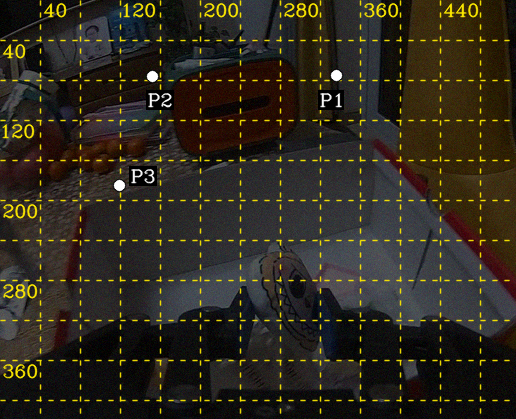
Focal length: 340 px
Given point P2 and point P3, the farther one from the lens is point P2.
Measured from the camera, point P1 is 1536 mm away.
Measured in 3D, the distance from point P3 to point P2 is 1224 mm.
